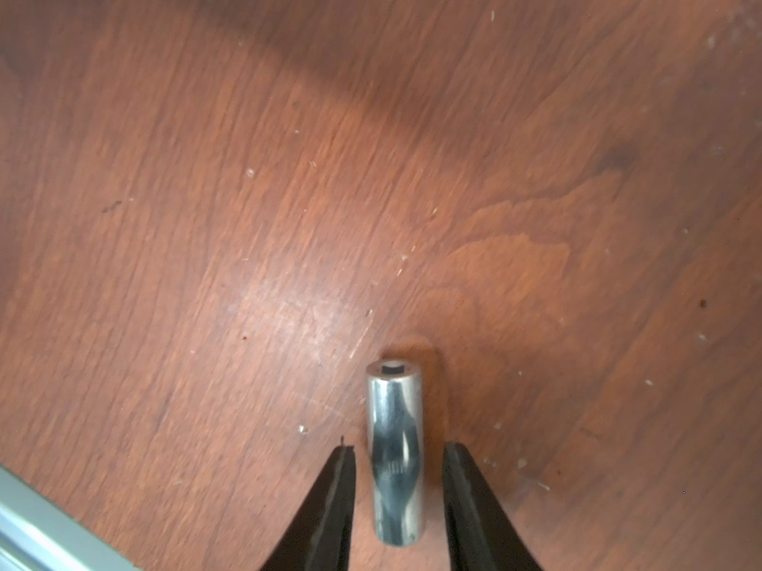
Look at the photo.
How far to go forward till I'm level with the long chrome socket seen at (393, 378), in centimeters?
0.8cm
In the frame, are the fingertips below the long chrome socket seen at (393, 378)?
yes
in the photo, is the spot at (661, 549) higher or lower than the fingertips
lower
